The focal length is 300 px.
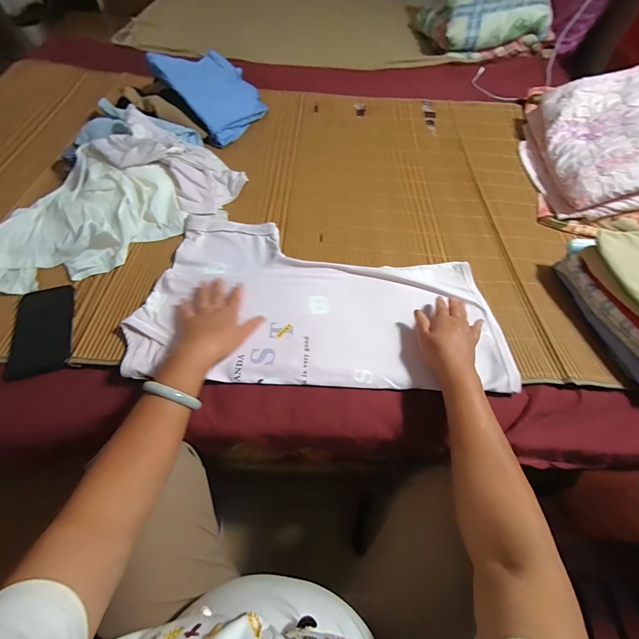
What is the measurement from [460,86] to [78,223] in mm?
1291

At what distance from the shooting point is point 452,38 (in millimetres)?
1107

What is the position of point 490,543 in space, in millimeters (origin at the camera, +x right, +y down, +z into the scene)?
(173, 226, 303)

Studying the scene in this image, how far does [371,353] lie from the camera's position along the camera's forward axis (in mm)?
505

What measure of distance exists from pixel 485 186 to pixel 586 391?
0.563 meters

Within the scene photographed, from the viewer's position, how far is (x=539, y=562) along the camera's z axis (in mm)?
277

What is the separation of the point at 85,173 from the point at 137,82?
0.552 meters

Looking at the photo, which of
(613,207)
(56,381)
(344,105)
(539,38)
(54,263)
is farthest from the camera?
(539,38)

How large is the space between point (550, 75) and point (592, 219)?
2.810 feet

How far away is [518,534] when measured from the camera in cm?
29.3

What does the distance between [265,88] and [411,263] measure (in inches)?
30.76

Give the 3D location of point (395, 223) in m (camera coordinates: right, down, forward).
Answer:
(0.179, -0.227, 0.708)

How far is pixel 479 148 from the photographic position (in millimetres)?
888

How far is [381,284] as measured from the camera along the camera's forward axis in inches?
23.09

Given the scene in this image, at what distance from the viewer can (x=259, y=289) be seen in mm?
549

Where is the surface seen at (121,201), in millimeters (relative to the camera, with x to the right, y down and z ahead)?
(-389, -233, 592)

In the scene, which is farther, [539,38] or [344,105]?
[539,38]

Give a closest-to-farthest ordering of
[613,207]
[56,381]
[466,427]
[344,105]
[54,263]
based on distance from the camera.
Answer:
[466,427] → [56,381] → [54,263] → [613,207] → [344,105]

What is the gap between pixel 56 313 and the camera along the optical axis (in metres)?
0.495

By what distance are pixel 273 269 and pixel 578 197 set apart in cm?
73.1

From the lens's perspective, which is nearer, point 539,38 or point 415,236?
point 415,236

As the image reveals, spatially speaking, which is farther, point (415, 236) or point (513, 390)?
point (415, 236)

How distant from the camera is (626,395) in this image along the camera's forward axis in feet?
1.595
